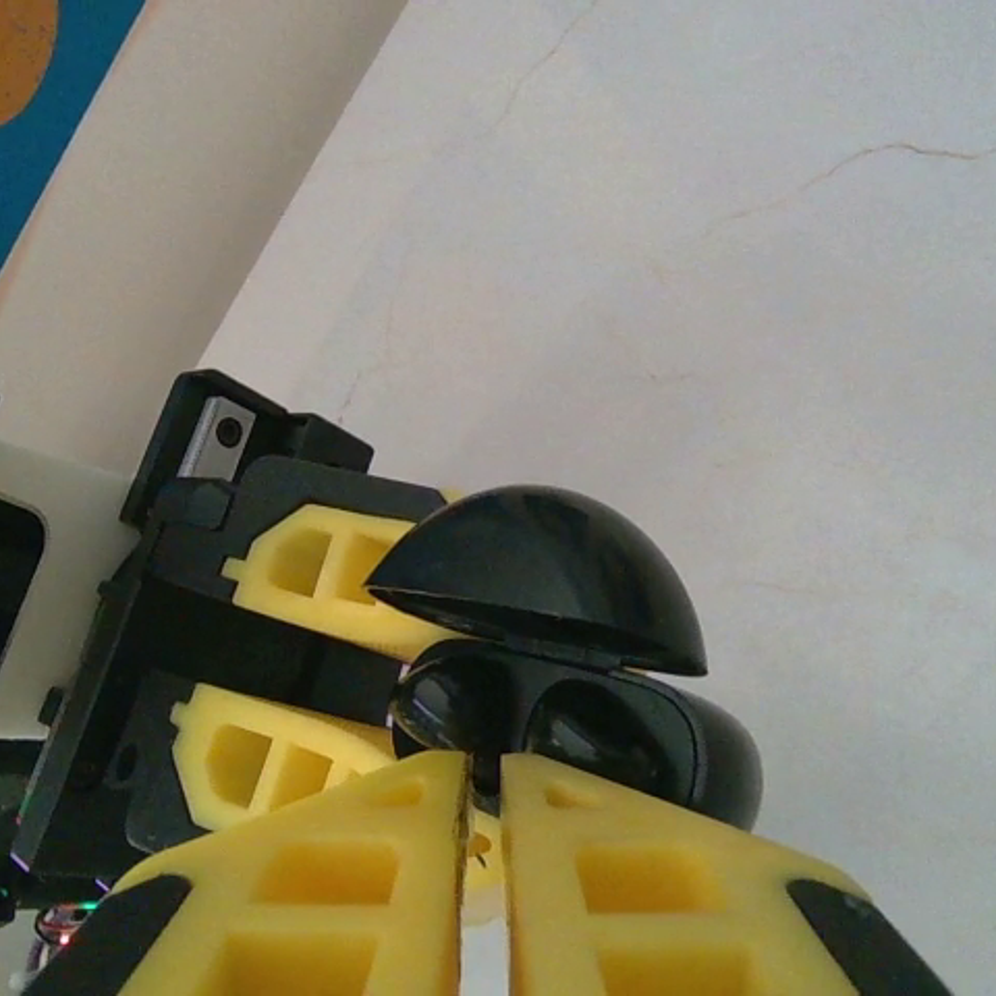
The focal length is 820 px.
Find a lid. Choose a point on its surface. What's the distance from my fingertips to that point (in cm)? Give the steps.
Where the fingertips would meet: at (484, 790), depth: about 9.4 cm
Lid: at (544, 571), depth: about 8.7 cm
Forward = object depth - fingertip depth = 8.7 - 9.4 = -0.7 cm
Right of the fingertips: about 0.6 cm
Down from the fingertips: about -2.6 cm
Straight-line distance = sqrt(forward^2 + right^2 + down^2) = sqrt((-0.7)^2 + 0.6^2 + (-2.6)^2) = 2.8 cm
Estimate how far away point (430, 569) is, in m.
0.096
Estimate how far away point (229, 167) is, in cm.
62.7
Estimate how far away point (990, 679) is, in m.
0.220
